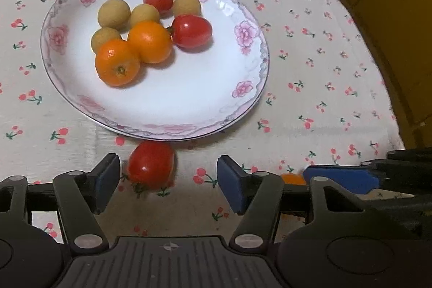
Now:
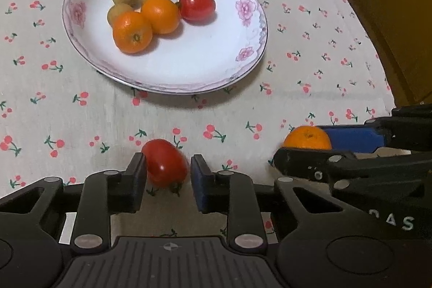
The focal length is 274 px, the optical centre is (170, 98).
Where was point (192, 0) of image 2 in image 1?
[186, 26]
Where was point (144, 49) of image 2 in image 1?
[130, 81]
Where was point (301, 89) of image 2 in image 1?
[302, 125]
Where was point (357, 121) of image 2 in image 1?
[359, 157]
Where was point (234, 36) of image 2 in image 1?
[232, 67]
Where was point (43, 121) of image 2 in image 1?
[19, 159]
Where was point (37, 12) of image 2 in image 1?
[18, 32]
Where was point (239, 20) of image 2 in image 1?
[238, 47]
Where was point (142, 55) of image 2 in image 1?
[128, 89]
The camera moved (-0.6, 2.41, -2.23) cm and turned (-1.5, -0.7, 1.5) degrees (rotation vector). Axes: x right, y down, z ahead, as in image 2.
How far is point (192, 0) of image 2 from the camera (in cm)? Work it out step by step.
In image 1: (186, 26)
Lens distortion: too large to triangulate
Depth by eye ≈ 24.1 cm
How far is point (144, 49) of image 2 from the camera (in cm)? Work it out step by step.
In image 1: (130, 81)
Lens distortion: small
Corrected for the turn = (130, 81) rotated by (1.5, 0.7, -1.5) degrees = (133, 75)
Disparity in y = 75 − 49 = 26 px
Pixels from centre = 75 − 98 = -23 px
Depth = (focal length × move down − pixels from centre × move ahead) ÷ disparity = (274 × 2.41 − (-23) × (-2.23)) ÷ 26 = (660.34 − 51.29) ÷ 26 = 609.05 ÷ 26 = 23.4 cm
